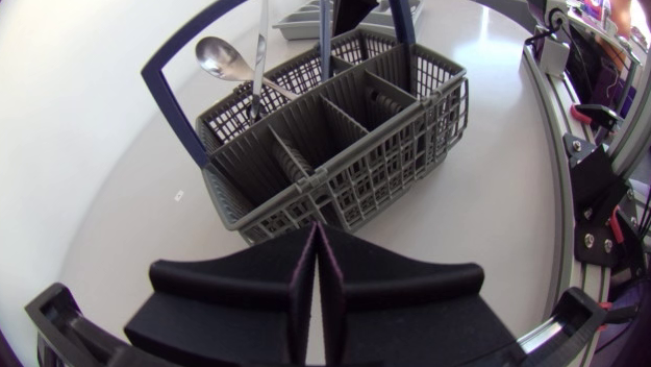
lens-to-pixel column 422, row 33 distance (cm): 42.4
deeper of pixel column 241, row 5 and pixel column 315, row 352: pixel column 241, row 5
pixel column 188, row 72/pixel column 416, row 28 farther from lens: pixel column 188, row 72
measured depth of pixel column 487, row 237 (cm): 19.2
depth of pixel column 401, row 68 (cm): 23.2
